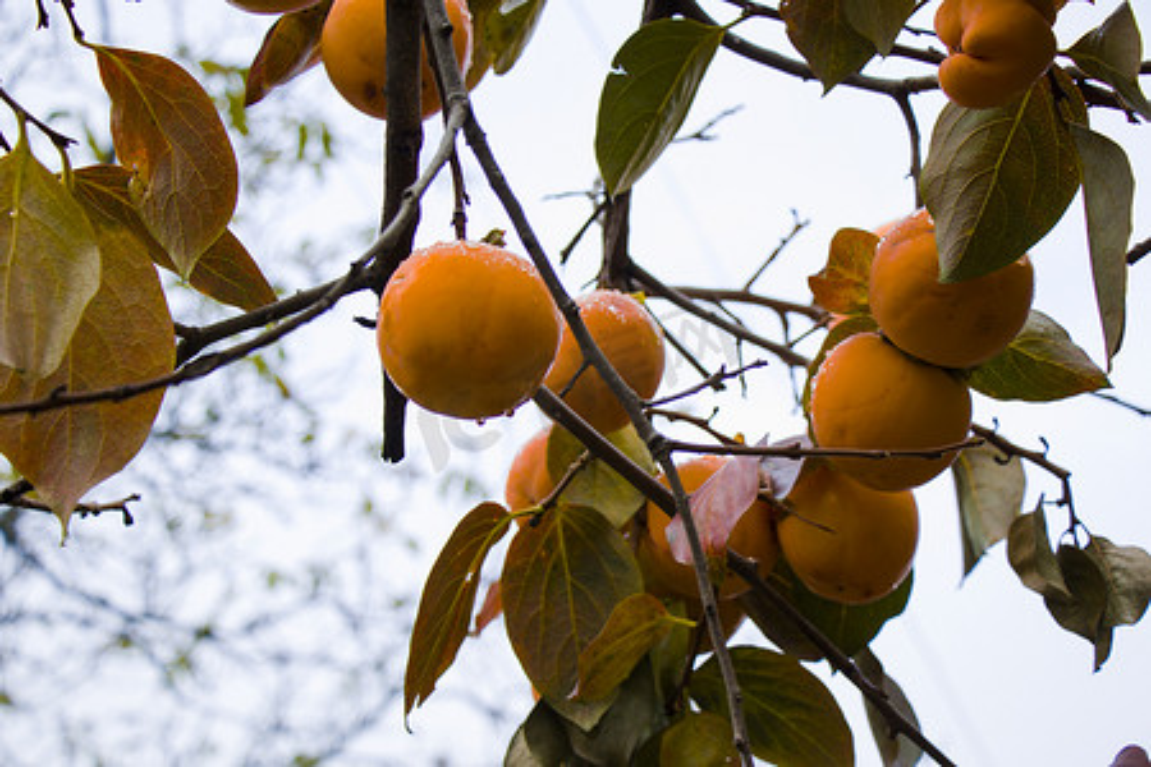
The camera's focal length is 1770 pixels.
- Could you tell me the width of the ripe persimmon located at (466, 328)? Measure in centimeters.
- 6.4 cm
- I'm curious how long the cluster of persimmon located at (896, 405) is. Measure in centimeters.
- 15.9 cm
- The green leaf located at (1108, 226) length? Measure in centimeters.
- 8.9 cm
